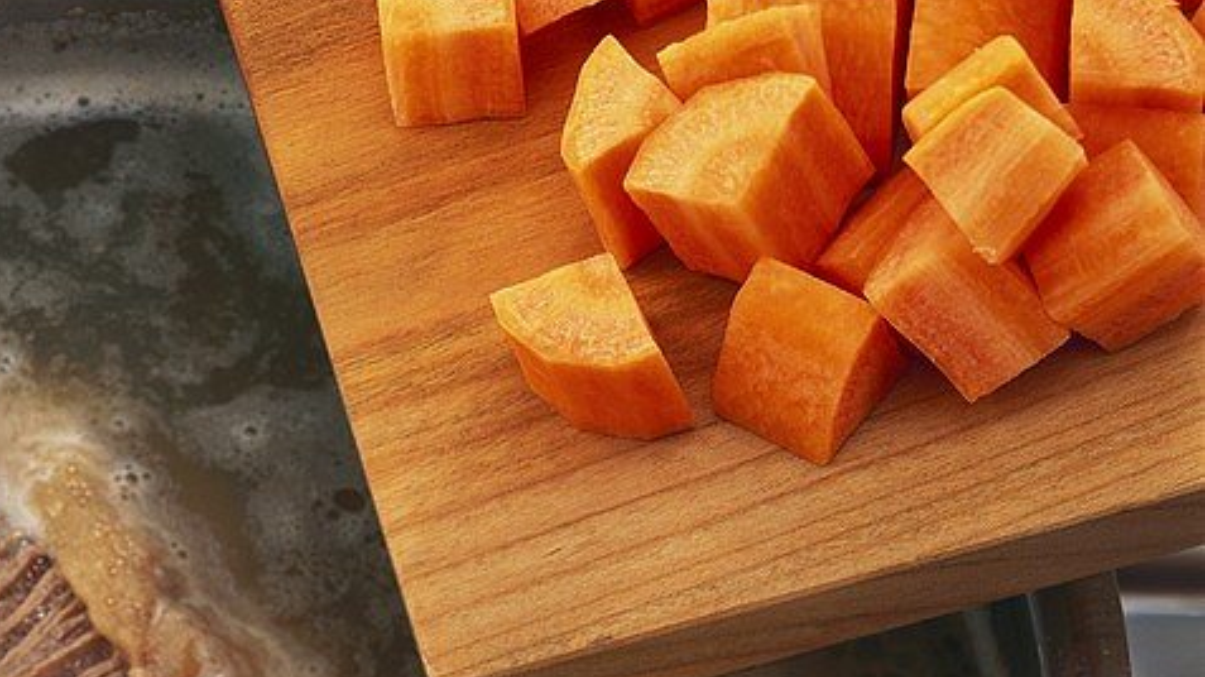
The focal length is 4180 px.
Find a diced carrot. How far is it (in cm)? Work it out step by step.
Location: (751, 175)
Edge pixels: (640, 205), (857, 137)
Span in pixels = √((857 − 640)² + (205 − 137)²) = 227 px
Real span ≈ 2.6 cm
Distance from the camera = focal length × real span / span in pixels = 4180 × 2.6 / 227 = 47.9 cm
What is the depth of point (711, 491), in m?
0.483
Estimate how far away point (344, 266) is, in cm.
50.3
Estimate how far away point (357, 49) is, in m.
0.515
